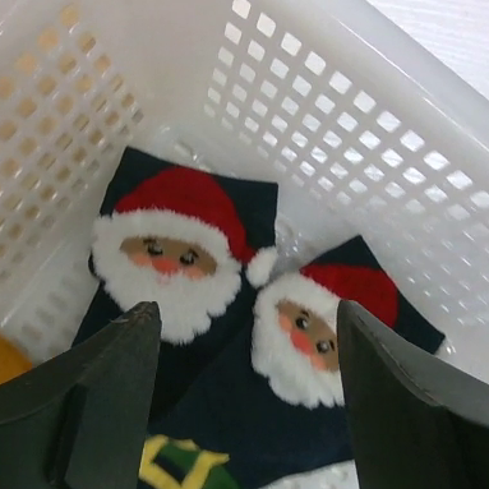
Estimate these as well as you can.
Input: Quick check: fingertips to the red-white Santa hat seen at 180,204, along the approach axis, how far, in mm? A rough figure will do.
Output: Roughly 81 millimeters
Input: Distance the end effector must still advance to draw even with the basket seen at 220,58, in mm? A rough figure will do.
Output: Roughly 97 millimeters
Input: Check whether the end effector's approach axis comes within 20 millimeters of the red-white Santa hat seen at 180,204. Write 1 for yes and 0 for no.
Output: 0
